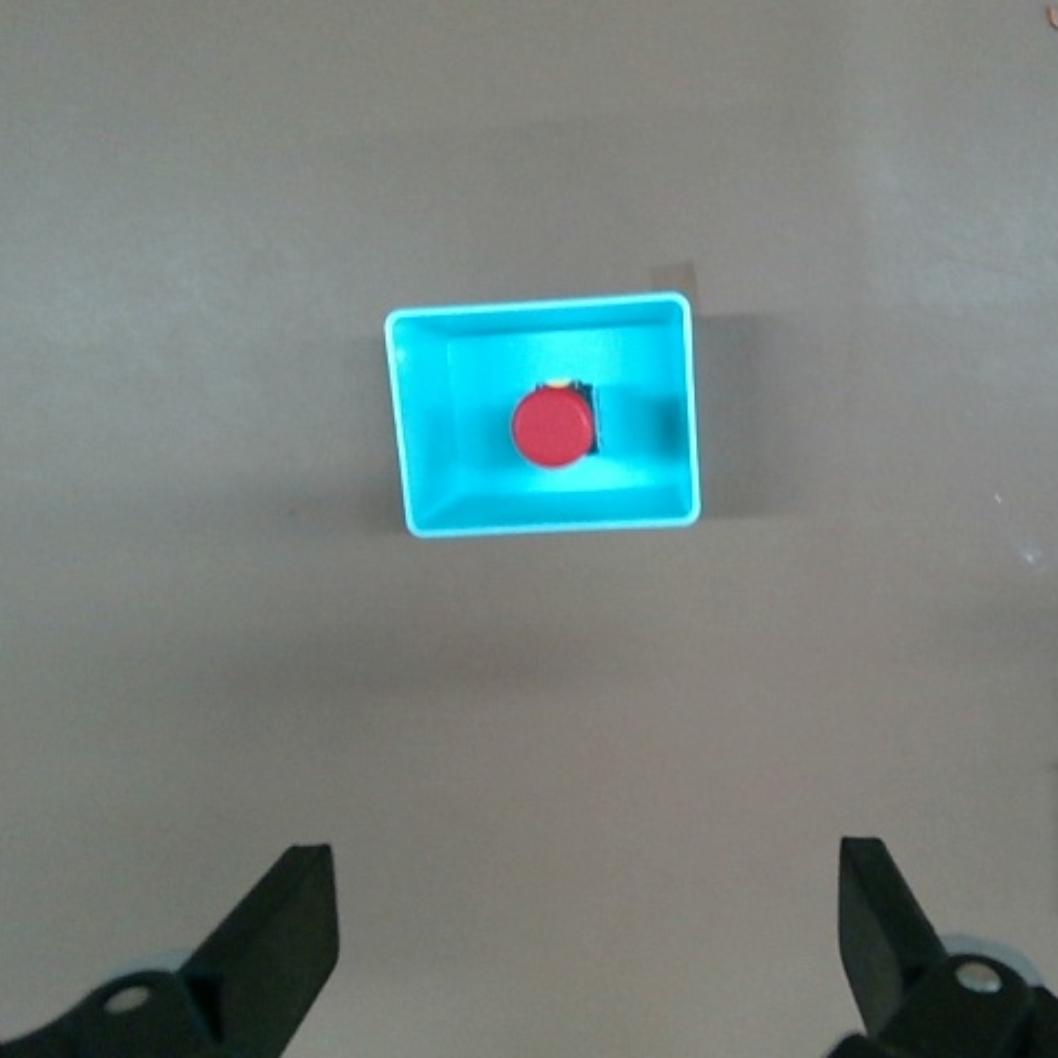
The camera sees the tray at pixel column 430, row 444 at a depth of 44.4 centimeters.
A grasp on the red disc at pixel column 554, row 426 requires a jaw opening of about 3.9 centimeters.
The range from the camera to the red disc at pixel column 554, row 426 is 39.4 centimeters.
